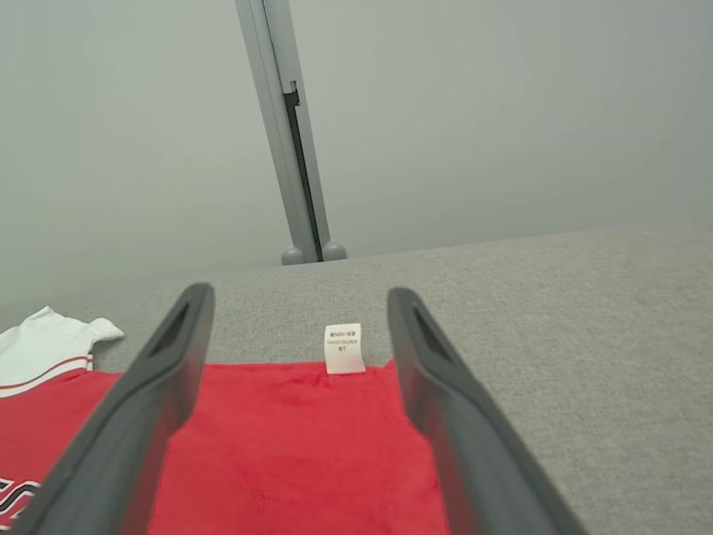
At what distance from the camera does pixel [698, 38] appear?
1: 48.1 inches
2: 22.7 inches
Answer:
2
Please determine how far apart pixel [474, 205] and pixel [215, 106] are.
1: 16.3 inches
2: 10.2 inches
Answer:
1
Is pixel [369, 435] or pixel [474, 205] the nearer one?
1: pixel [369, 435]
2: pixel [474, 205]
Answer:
1
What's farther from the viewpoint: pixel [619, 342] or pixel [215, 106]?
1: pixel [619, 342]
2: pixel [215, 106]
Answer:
2
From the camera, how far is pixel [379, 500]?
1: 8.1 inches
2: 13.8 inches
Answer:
1
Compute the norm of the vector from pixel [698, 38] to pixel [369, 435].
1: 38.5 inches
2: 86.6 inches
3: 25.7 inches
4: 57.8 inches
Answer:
3
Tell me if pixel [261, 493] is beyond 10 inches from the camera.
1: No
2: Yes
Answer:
1
